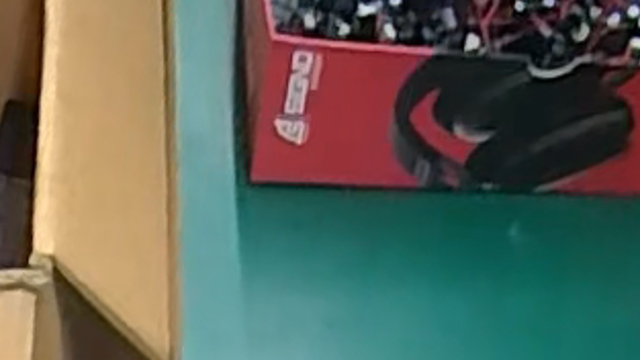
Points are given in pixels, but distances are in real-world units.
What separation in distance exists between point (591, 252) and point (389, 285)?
0.094 m

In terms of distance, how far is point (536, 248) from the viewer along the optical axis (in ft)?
1.886

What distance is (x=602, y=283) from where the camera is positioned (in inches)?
21.98

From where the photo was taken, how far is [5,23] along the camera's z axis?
0.789m

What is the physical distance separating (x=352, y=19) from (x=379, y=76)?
68 millimetres

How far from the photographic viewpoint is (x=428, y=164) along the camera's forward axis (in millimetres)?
565

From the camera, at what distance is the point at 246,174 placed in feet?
1.866

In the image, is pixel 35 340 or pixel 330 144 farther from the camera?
pixel 330 144

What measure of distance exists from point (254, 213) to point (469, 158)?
104 mm

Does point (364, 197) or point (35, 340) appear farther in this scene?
point (364, 197)

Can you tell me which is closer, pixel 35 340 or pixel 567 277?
pixel 35 340

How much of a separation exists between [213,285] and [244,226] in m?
0.039

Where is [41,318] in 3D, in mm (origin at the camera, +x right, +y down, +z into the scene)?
(-108, 54, 481)

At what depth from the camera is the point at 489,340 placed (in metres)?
0.551

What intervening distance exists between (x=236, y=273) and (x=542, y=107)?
15.5cm

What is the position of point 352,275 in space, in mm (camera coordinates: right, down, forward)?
(15, 43, 568)

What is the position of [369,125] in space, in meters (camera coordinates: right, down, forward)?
(0.022, -0.024, 0.544)

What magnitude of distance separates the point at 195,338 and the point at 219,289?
0.103 ft

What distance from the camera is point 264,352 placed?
538 mm

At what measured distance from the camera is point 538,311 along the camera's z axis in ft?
1.822

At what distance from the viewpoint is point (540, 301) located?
0.558 meters
